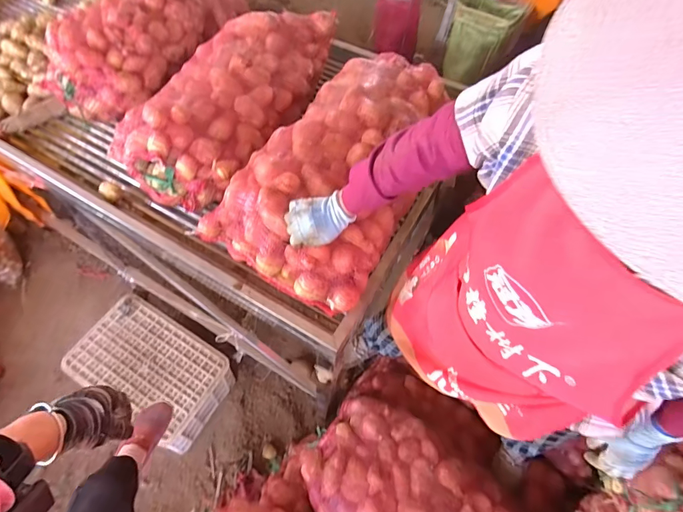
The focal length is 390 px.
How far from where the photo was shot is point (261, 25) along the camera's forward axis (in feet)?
3.552

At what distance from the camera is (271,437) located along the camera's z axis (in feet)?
4.981

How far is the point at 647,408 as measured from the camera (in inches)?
25.10

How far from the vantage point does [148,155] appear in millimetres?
909

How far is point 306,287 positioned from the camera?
81.5cm

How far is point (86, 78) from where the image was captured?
1054mm

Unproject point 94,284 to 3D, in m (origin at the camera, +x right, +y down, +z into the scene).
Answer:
(-1.177, 0.135, 1.778)

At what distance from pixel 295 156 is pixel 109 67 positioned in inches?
26.29

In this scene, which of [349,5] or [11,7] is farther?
[349,5]

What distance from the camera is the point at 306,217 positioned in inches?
30.18

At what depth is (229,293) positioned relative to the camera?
2.955 ft

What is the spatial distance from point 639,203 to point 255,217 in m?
0.693

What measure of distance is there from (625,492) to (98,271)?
6.765 ft

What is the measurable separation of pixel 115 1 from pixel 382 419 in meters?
1.483

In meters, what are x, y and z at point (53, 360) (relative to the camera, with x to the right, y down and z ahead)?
(-1.240, 0.448, 1.592)

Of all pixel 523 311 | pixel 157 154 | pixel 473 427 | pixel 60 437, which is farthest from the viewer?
pixel 473 427

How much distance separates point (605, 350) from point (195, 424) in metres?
1.327

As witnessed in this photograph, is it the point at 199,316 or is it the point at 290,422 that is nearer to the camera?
the point at 199,316

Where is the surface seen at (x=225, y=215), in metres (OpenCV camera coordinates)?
(-0.272, -0.094, 0.899)

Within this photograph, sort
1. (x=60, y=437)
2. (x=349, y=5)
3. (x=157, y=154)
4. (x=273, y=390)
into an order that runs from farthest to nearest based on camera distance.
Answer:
1. (x=349, y=5)
2. (x=273, y=390)
3. (x=157, y=154)
4. (x=60, y=437)

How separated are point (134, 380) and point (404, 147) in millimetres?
1236

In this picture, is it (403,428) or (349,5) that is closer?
(403,428)

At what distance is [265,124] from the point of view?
3.384ft
